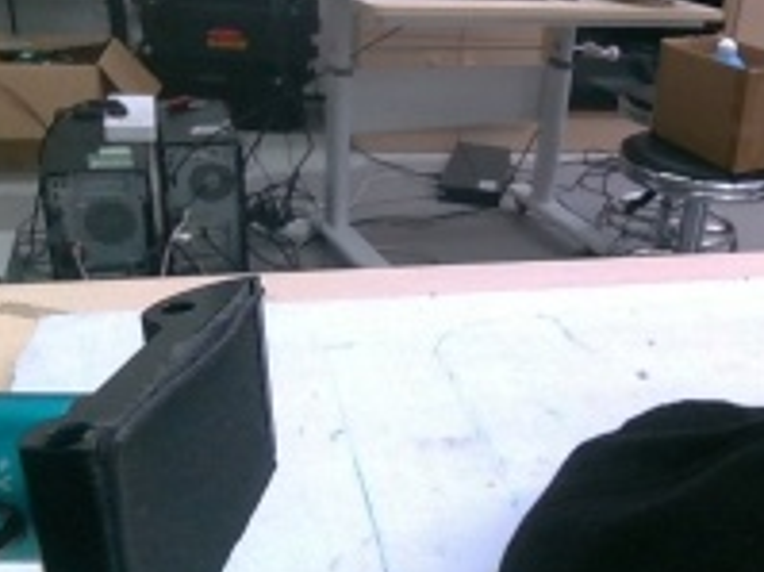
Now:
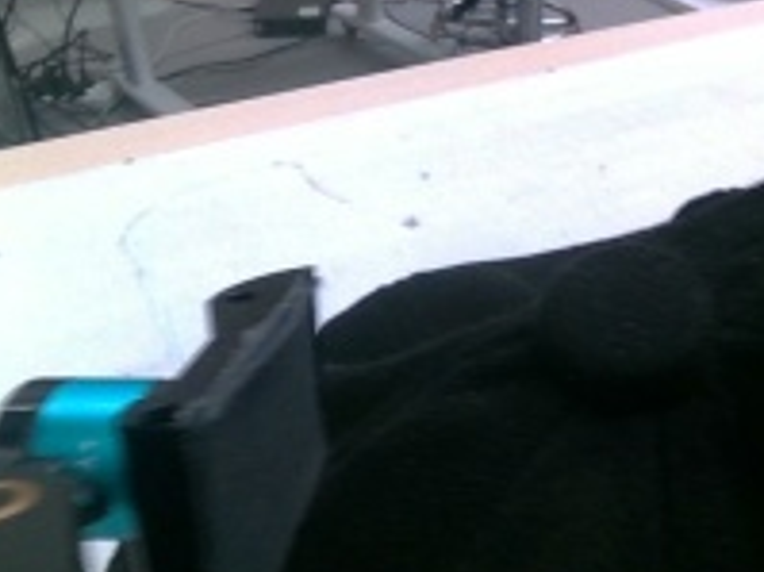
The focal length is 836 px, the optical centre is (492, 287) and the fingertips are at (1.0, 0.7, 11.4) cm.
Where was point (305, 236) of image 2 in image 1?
[565, 370]
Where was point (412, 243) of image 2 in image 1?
[644, 390]
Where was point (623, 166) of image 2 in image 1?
out of view
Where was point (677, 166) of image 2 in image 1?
out of view
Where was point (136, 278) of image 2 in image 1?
[448, 378]
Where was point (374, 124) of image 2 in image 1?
[611, 298]
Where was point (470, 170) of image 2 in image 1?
[685, 344]
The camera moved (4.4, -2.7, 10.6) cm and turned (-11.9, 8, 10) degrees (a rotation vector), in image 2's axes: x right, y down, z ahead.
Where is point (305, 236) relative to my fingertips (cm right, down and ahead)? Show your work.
In image 1: (565, 370)
Lens distortion: small
Corrected for the turn = (565, 370) rotated by (11.9, -8, -10) degrees = (446, 193)
Parallax in x = 446 - 305 = 141 px
Pixels from centre = 446 - 492 = -46 px
Depth = (focal length * move right - pixels from centre * move ahead) / parallax = (836 * 4.4 - (-46) * 10.6) / 141 = (3678.4 - (-487.6)) / 141 = 4166 / 141 = 29.5 cm
Right of the camera = (x - centre x) * depth / focal length = (305 - 492) * 29.5 / 836 = -6.6 cm
Down from the camera = (y - centre y) * depth / focal length = (236 - 287) * 29.5 / 836 = -1.8 cm
Offset = (right, down, depth) - fingertips = (-6.6, -1.8, 29.5) - (1.0, 0.7, 11.4) = (-7.6, -2.5, 18.1) cm
Between the fingers? no
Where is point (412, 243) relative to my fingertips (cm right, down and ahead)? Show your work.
In image 1: (644, 390)
Lens distortion: small
Corrected for the turn = (644, 390) rotated by (11.9, -8, -10) degrees = (526, 199)
Parallax in x = 526 - 412 = 114 px
Pixels from centre = 526 - 492 = 34 px
Depth = (focal length * move right - pixels from centre * move ahead) / parallax = (836 * 4.4 - 34 * 10.6) / 114 = (3678.4 - 360.4) / 114 = 3318 / 114 = 29.1 cm
Right of the camera = (x - centre x) * depth / focal length = (412 - 492) * 29.1 / 836 = -2.8 cm
Down from the camera = (y - centre y) * depth / focal length = (243 - 287) * 29.1 / 836 = -1.5 cm
Offset = (right, down, depth) - fingertips = (-2.8, -1.5, 29.1) - (1.0, 0.7, 11.4) = (-3.8, -2.2, 17.7) cm
Between the fingers? no
